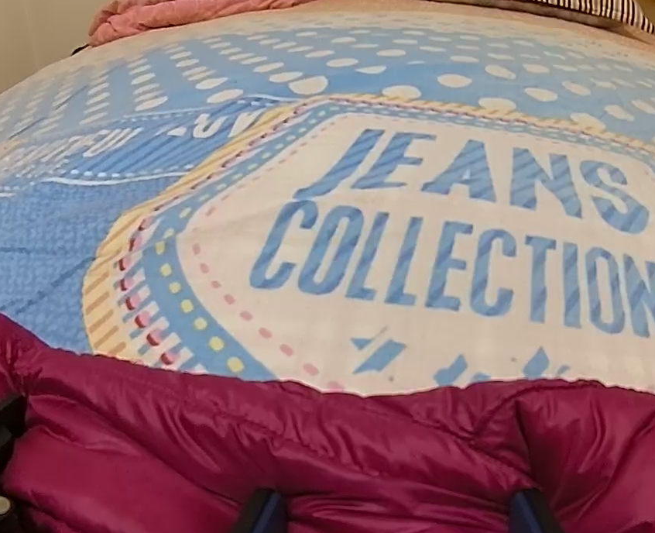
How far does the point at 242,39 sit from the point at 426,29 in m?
0.249

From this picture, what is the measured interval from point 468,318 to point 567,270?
5.3 cm

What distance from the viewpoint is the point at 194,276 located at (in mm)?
181

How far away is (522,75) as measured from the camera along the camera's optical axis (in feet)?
1.308

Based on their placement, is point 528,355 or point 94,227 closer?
point 528,355

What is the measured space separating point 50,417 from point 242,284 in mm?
83

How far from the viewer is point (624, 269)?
0.562 feet

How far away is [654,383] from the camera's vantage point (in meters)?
0.126

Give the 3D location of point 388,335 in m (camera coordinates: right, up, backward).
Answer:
(0.019, -0.022, -0.150)

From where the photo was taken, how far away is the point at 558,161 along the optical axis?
25.1cm

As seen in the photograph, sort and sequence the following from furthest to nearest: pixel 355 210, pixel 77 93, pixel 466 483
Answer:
pixel 77 93 > pixel 355 210 > pixel 466 483

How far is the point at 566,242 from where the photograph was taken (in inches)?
7.29

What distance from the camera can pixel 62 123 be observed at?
0.420 metres

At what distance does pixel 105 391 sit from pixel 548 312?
0.145 m

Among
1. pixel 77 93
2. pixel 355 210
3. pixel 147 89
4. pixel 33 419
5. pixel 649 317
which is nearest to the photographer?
pixel 33 419

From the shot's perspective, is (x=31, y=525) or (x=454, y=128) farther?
(x=454, y=128)

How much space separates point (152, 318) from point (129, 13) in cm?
111.4

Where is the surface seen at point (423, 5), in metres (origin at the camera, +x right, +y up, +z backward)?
(0.171, 0.557, -0.876)

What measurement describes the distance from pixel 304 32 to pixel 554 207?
52.5 cm

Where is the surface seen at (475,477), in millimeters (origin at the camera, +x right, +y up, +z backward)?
(33, -46, -95)

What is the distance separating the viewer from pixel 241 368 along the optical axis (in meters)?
0.144

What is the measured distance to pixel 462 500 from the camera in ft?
0.307

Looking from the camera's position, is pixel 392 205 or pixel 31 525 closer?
pixel 31 525
